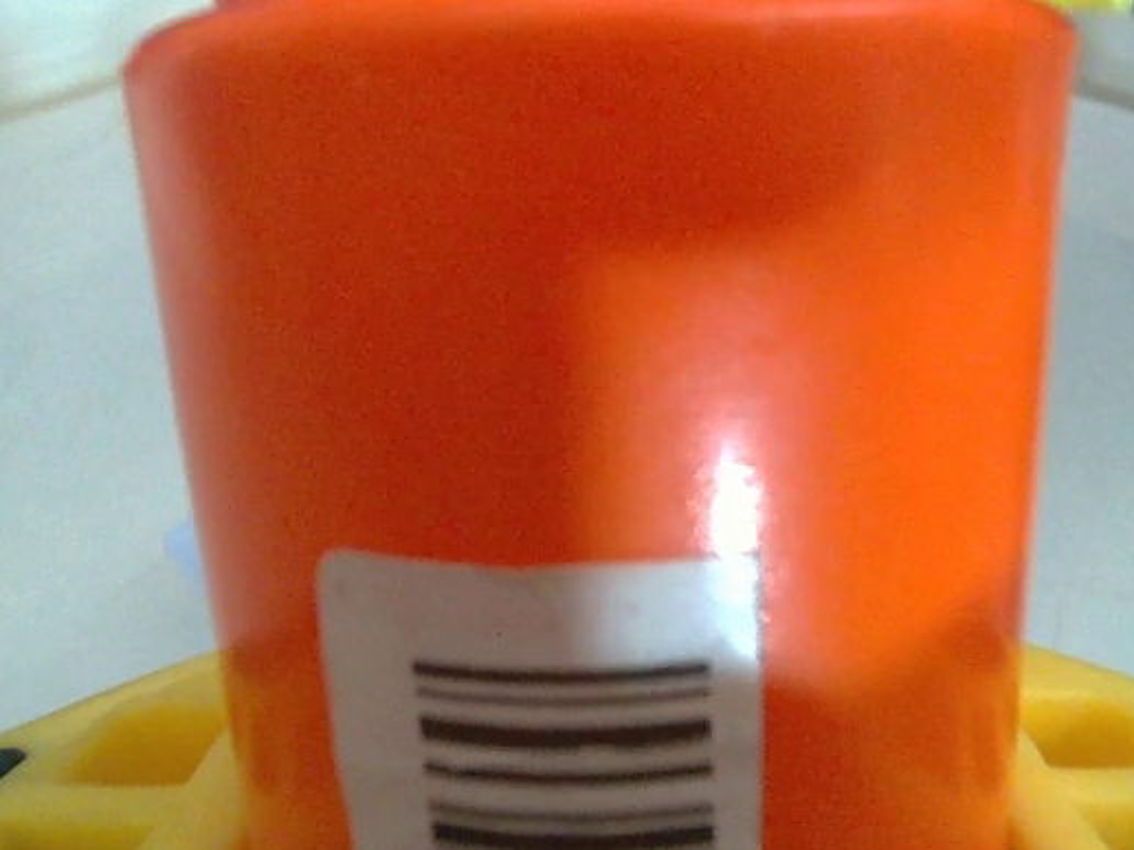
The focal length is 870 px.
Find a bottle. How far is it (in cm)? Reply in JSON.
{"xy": [605, 312], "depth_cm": 4.6}
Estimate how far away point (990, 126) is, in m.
0.049
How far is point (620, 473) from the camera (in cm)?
4.8
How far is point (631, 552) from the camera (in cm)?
4.9
